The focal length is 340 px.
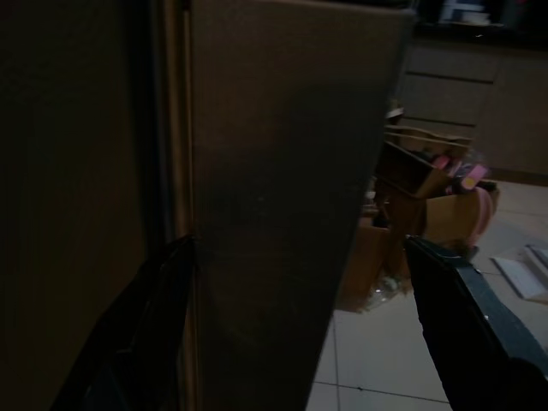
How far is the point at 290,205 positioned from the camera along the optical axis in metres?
0.104

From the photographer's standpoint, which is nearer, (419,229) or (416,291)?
(416,291)

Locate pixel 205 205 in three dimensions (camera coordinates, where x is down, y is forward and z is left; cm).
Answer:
(-0.1, 9.9, 1.9)

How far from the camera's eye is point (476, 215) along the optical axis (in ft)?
3.221

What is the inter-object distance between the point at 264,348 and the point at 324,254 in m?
0.045

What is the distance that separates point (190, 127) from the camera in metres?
0.096

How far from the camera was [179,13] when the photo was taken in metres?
0.078

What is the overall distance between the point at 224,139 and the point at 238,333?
0.067 m

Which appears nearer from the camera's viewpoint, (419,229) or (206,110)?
(206,110)

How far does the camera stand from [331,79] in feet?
0.264

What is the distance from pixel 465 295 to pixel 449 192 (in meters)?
1.008

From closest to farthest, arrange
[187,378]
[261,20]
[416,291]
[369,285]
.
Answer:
[261,20], [416,291], [187,378], [369,285]

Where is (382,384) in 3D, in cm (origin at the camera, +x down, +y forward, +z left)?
(45.0, 87.6, -27.9)

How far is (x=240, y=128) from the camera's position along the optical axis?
0.300ft

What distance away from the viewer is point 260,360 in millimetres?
134

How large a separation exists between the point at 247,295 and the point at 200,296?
0.053 feet

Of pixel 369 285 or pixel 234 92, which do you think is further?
pixel 369 285

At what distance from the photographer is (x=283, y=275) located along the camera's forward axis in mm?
117

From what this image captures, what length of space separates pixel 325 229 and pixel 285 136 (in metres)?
0.034

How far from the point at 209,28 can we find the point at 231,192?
0.043m

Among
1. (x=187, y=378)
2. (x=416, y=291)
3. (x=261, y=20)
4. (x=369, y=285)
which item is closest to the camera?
(x=261, y=20)

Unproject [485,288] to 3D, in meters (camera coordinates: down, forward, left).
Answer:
(0.018, 0.079, -0.049)

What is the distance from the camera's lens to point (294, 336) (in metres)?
0.132
